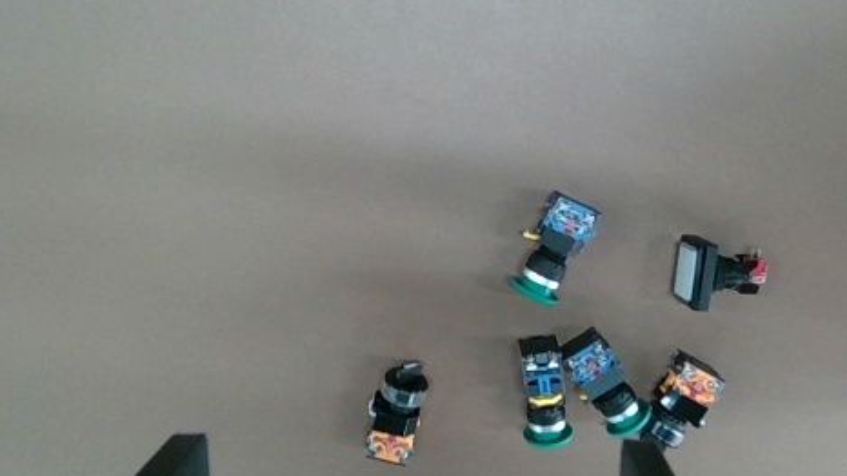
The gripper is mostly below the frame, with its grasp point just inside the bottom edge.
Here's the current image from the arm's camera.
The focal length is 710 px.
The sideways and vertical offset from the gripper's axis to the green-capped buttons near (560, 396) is 83 mm right and 128 mm down.
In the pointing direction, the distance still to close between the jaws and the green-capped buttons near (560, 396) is 344 mm.
